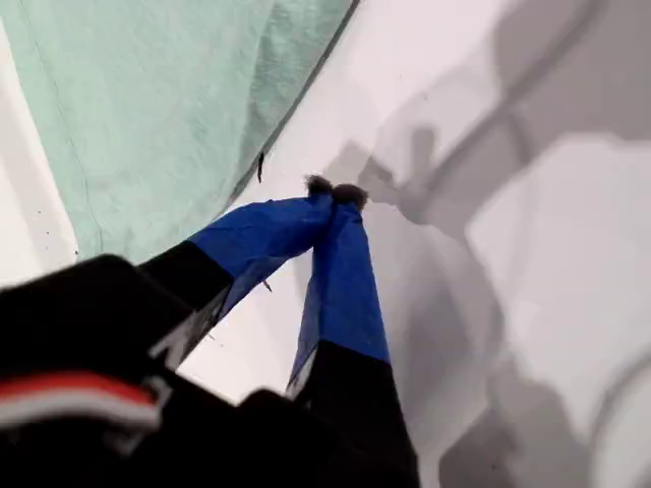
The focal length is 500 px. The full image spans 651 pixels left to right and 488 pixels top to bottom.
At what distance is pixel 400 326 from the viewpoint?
197 millimetres

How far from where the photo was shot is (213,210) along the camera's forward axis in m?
0.246

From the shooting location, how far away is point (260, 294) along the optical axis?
23.3cm
